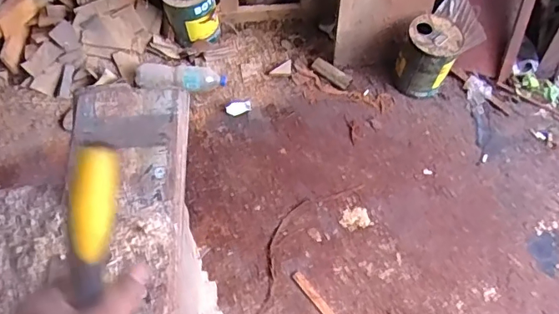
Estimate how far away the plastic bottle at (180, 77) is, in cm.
154.0
